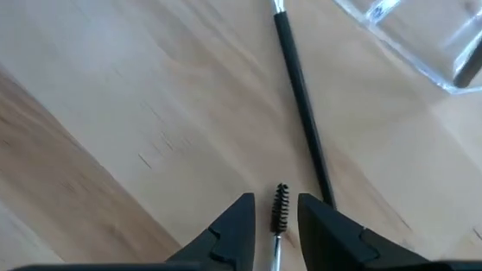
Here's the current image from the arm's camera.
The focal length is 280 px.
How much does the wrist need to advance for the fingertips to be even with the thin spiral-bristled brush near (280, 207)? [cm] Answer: around 1.9 centimeters
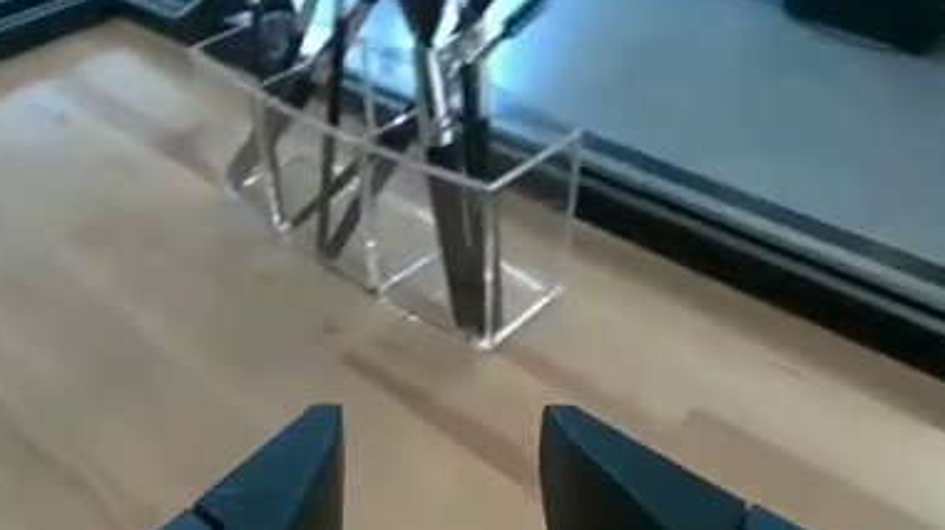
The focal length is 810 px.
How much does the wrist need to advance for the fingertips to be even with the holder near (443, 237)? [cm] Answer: around 21.1 centimeters
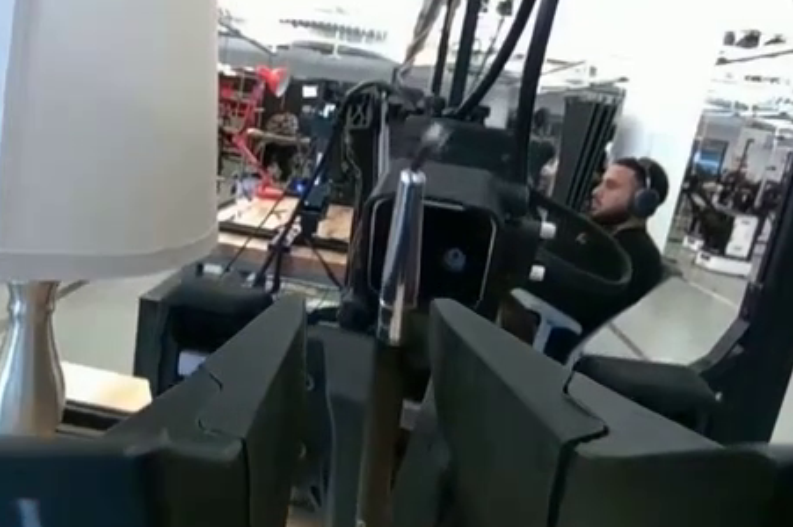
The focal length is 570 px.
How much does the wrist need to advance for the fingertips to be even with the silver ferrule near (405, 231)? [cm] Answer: around 8.4 centimeters
